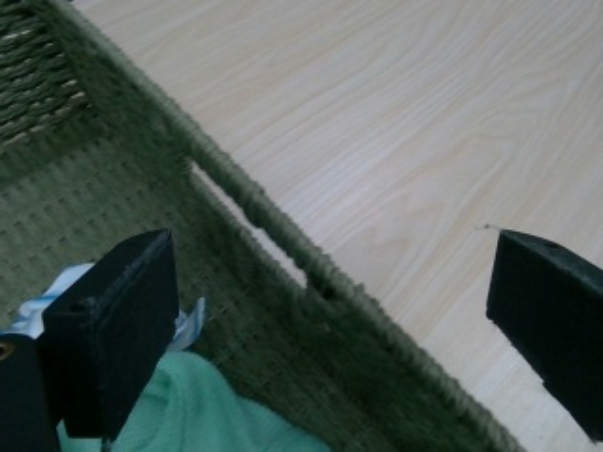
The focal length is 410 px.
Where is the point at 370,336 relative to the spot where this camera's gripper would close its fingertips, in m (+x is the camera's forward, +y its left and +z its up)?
(0.016, -0.013, -0.027)

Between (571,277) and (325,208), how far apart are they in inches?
8.23

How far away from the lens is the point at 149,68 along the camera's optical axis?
33.3 centimetres

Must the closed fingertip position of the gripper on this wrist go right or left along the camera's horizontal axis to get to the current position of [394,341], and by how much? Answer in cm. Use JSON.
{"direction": "right", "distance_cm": 1.9}

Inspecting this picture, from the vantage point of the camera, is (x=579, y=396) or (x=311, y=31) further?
(x=311, y=31)

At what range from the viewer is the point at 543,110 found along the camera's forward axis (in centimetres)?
34.5

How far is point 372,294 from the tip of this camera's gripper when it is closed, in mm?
147

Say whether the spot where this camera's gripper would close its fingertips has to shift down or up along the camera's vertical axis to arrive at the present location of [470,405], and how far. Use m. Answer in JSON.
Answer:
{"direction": "down", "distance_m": 0.042}

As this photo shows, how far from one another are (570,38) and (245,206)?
0.418 m

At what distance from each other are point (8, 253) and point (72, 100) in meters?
0.115

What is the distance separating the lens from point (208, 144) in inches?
5.86

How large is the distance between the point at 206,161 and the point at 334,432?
6.01 inches

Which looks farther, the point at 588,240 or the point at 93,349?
the point at 588,240

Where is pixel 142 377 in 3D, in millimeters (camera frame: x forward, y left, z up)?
(80, 31, -30)

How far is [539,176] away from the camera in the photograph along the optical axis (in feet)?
1.016

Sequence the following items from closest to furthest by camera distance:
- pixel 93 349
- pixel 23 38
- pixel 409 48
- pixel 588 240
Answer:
pixel 93 349
pixel 23 38
pixel 588 240
pixel 409 48

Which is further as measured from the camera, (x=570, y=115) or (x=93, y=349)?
(x=570, y=115)

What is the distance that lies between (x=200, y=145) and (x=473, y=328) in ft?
0.640

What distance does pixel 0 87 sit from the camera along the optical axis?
0.250 meters

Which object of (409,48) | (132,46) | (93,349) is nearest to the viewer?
(93,349)

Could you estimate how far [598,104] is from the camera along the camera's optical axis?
0.354 metres

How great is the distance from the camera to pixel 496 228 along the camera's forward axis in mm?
283

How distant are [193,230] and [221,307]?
0.054 meters

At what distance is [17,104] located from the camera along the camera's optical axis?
0.264m

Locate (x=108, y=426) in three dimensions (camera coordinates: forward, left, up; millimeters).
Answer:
(67, 32, -33)

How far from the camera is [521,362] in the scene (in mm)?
240

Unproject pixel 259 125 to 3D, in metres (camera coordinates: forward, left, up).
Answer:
(0.312, 0.032, 0.077)
